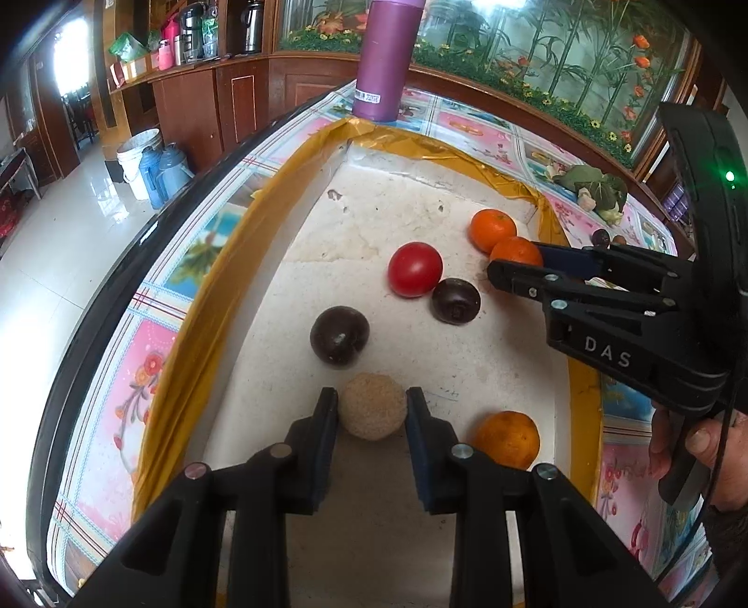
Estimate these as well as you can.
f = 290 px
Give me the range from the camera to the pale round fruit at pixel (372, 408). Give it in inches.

4

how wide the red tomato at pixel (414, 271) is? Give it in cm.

3

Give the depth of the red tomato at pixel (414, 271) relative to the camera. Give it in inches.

6

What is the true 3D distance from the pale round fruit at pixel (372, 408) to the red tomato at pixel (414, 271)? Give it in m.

0.07

